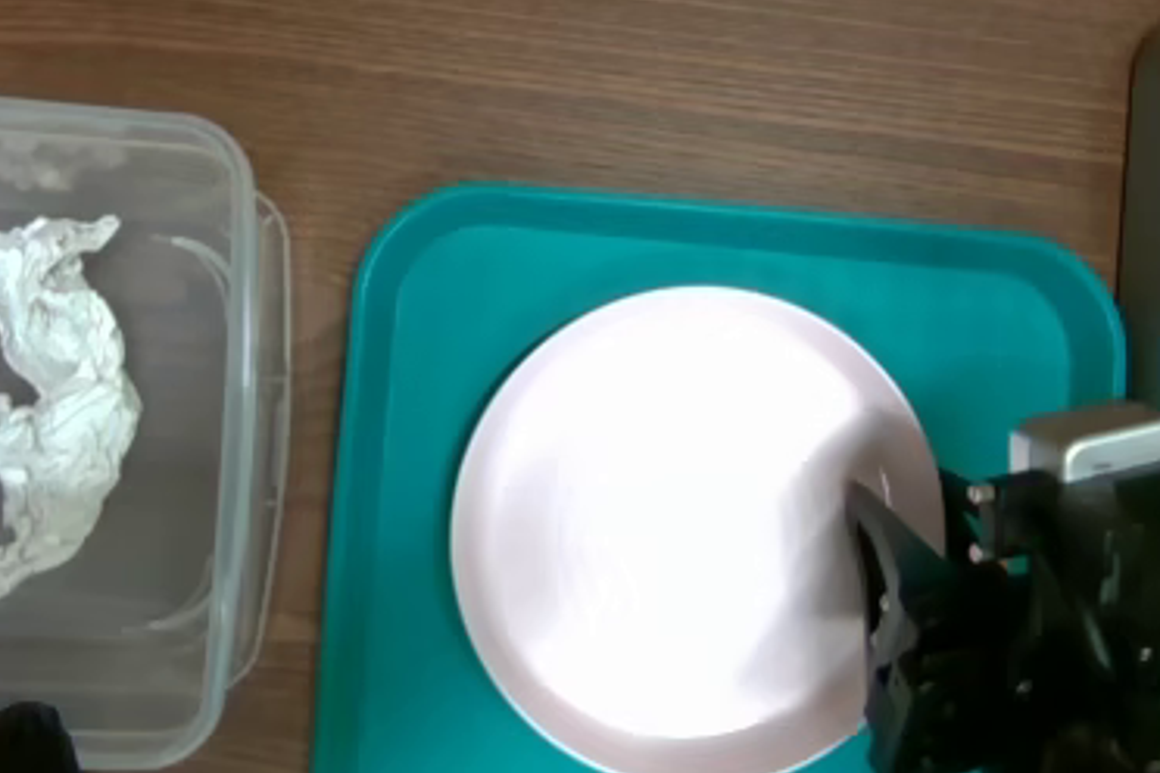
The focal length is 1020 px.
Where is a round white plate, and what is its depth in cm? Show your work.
Location: (687, 425)
Endpoints: (584, 762), (788, 307)
Span in pixels = √((788 - 584)² + (762 - 307)²) = 499 px
Physical span ≈ 18.6 cm
Distance from the camera = focal length · physical span / span in pixels = 1020 · 18.6 / 499 = 38.0 cm
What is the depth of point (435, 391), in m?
0.391
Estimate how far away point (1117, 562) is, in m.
0.270
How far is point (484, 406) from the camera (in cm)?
39.2
